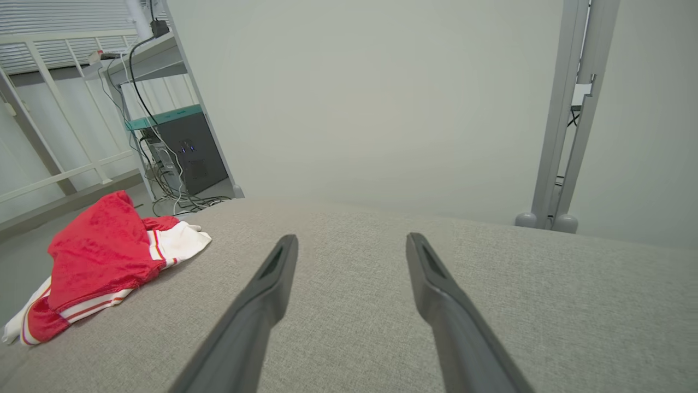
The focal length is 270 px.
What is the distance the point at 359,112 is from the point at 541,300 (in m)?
0.545

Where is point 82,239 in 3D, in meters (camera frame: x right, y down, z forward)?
(-0.360, 0.058, 0.347)

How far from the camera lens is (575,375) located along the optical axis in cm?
15.8

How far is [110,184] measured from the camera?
184.4 cm

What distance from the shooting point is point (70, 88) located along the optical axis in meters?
1.746

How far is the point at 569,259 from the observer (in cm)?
26.1

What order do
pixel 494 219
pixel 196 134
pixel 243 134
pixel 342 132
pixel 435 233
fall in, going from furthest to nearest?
pixel 196 134 > pixel 243 134 > pixel 342 132 > pixel 494 219 > pixel 435 233

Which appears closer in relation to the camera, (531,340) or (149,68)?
(531,340)

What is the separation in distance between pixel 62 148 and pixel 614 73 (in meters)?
2.645

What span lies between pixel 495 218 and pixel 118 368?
65.8cm

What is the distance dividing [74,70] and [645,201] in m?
2.832

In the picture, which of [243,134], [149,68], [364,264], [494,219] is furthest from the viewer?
[149,68]

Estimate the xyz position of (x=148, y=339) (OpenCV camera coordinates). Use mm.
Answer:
(-204, 145, 256)

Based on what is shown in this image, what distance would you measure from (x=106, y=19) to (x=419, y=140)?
2.486 metres

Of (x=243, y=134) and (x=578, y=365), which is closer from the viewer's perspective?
(x=578, y=365)

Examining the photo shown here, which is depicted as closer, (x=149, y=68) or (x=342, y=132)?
(x=342, y=132)

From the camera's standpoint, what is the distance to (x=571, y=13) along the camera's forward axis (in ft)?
1.381

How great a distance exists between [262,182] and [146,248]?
0.566 m

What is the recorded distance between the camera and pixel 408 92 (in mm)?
586

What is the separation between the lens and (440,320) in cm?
7.3

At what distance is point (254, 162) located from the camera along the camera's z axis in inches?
35.68

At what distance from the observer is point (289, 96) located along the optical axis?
0.737m

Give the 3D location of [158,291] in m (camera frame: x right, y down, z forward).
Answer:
(-0.237, 0.118, 0.320)
